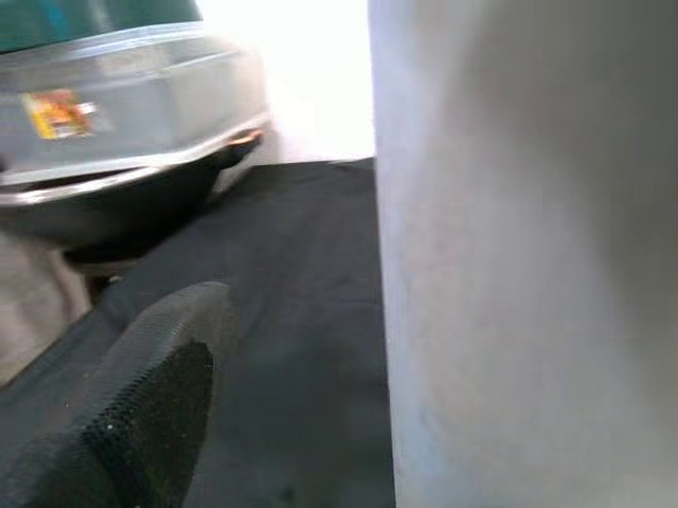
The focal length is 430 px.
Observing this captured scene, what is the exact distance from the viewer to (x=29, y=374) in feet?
1.052

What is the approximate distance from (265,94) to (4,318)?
1.699 ft

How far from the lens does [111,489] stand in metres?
0.057

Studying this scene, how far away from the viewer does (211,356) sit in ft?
0.258

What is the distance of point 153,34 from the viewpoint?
0.466m

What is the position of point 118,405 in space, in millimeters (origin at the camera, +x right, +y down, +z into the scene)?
(-31, 22, 60)

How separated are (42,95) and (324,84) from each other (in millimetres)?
384

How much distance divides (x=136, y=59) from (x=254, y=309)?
1.061 feet

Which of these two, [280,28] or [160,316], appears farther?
[280,28]

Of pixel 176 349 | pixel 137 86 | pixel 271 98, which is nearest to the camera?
pixel 176 349

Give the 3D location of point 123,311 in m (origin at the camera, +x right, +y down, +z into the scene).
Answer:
(-0.188, 0.055, 0.371)

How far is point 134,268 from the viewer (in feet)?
1.428

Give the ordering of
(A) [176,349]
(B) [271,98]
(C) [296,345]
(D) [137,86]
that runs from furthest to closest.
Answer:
(B) [271,98], (D) [137,86], (C) [296,345], (A) [176,349]

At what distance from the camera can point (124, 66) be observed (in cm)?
47.0

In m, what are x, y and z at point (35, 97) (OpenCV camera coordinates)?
(-0.364, -0.182, 0.507)

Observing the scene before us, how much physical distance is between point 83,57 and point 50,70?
48 millimetres

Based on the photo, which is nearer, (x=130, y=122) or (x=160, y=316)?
(x=160, y=316)

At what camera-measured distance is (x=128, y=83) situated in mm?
477

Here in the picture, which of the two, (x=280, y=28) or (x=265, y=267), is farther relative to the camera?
(x=280, y=28)

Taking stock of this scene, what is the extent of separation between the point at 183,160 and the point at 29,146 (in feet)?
0.704

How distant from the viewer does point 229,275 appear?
0.399 m

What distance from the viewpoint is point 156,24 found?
0.520 m

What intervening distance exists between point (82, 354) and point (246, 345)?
13.6 cm
